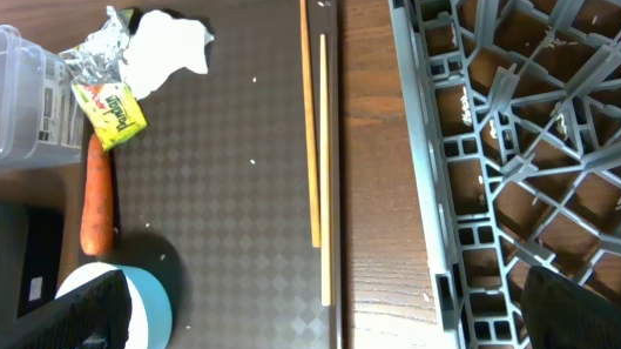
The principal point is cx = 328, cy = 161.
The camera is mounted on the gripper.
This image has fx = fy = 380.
State the position of the carrot relative to the fingertips of the gripper as x, y, z values in cm, with the camera axes being x right, y down, z forward. Answer: [-23.7, 3.8, 29.0]
Relative to the point where the closed fingertips meet, find the position of the light-blue cup along the camera axes x right, y down, z forward. Give the answer in cm. Answer: [-15.4, 10.6, 23.4]
